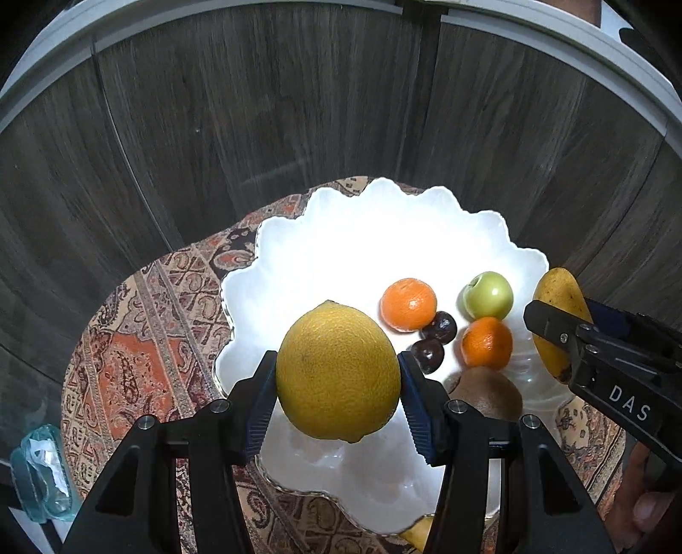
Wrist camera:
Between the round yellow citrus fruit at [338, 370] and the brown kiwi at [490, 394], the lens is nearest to the round yellow citrus fruit.
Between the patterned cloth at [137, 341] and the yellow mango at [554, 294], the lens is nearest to the yellow mango.
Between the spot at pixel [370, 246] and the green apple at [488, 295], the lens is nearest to the green apple at [488, 295].
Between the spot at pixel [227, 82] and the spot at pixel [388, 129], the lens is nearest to the spot at pixel [227, 82].
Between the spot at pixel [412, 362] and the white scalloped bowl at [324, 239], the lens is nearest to the spot at pixel [412, 362].
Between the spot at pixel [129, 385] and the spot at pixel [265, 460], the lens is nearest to the spot at pixel [265, 460].
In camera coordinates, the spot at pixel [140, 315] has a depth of 8.8 inches.
